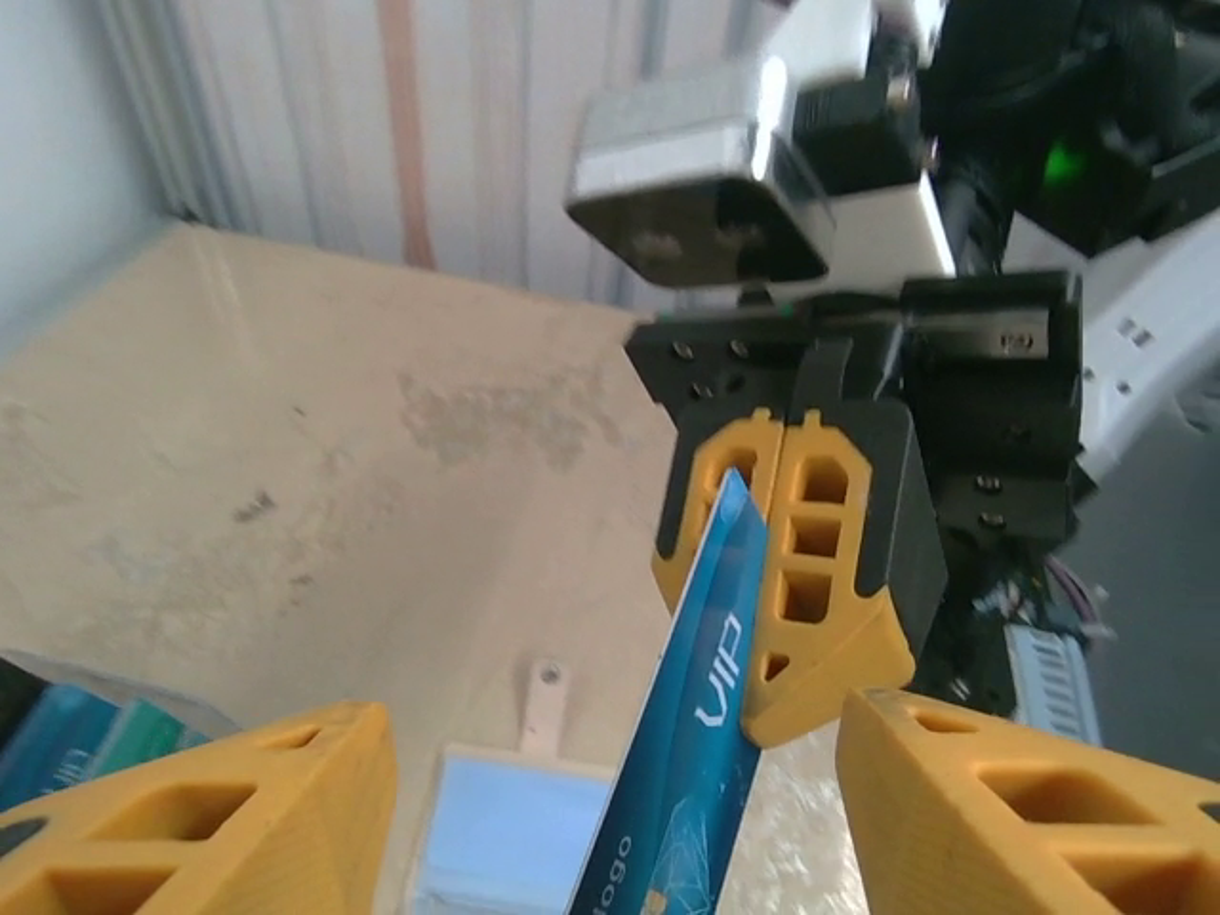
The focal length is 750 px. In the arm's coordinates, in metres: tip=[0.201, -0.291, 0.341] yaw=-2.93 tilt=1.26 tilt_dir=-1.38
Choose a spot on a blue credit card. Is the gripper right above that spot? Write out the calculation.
Blue credit card: at (662, 843)
Spot straight below the gripper: (594, 820)
Error right in the image ≈ 0.012 m
Error up in the image ≈ -0.001 m
Image right, in the arm's axes = (cos(yaw), sin(yaw)) = (cos(-2.93), sin(-2.93)) = (-0.978, -0.210)
Image up, in the arm's axes = (-sin(yaw), cos(yaw)) = (0.210, -0.978)
Move = error right × image right + error up × image up = 0.012 × (-0.978, -0.210) + (-0.001) × (0.210, -0.978) = (-0.012, -0.002) m
New position = tip + move = (0.201, -0.291) + (-0.012, -0.002) = (0.189, -0.293) m
Length of the move = √((-0.012)² + (-0.002)²) = 0.012 m
Lined up (within 0.02 m)? 0.012 < 0.02, so yes
